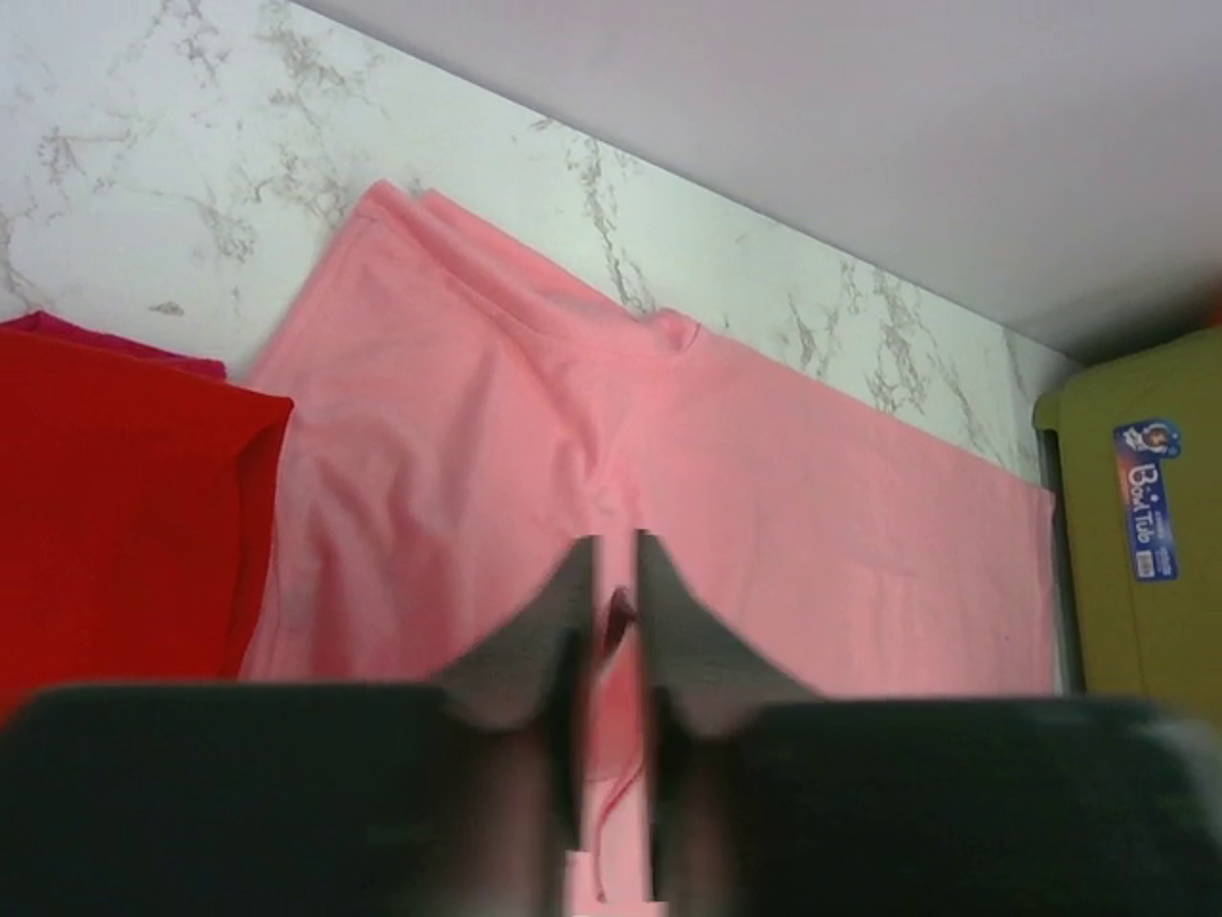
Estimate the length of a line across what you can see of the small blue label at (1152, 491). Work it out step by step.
Actual size ≈ 11.9 cm
Edges: (1144, 420), (1164, 579)
Size in the image = sqrt((1164 - 1144)^2 + (579 - 420)^2) = 160 px
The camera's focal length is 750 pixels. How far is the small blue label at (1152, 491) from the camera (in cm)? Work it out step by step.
Depth = focal length * actual size / size in the image = 750 * 11.9 / 160 = 55.8 cm
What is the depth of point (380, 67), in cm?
37.8
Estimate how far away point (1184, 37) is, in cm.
35.9
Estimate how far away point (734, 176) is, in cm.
47.5
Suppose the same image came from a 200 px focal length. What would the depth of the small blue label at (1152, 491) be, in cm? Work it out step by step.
Depth = focal length * actual size / size in the image = 200 * 11.9 / 160 = 14.9 cm
